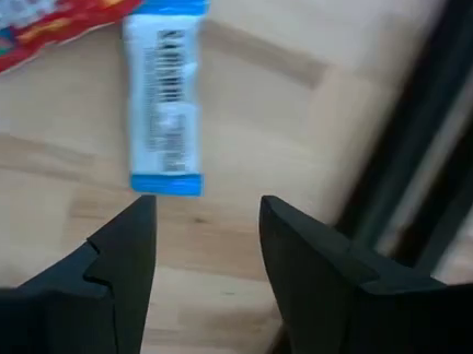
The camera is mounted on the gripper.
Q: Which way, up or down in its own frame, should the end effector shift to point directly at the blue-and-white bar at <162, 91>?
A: up
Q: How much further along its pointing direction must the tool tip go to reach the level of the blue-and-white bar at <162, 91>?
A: approximately 6.0 centimetres
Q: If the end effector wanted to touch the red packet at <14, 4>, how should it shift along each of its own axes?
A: 7.3 centimetres to the left, 6.2 centimetres up, 4.7 centimetres forward
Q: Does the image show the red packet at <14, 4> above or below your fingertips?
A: above
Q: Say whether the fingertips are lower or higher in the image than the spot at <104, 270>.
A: higher
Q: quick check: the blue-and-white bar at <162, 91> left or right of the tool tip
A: left
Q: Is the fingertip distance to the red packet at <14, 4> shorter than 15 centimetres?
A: yes
